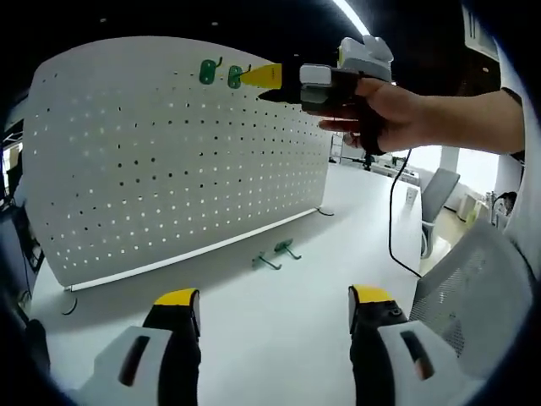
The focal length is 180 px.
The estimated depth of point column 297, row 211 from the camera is 19.6 inches.
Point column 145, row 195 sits 8.4 inches from the camera.
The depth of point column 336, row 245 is 14.9 inches.
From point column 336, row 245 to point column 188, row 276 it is 12.0 inches.
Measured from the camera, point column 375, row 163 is 133.8 inches away.
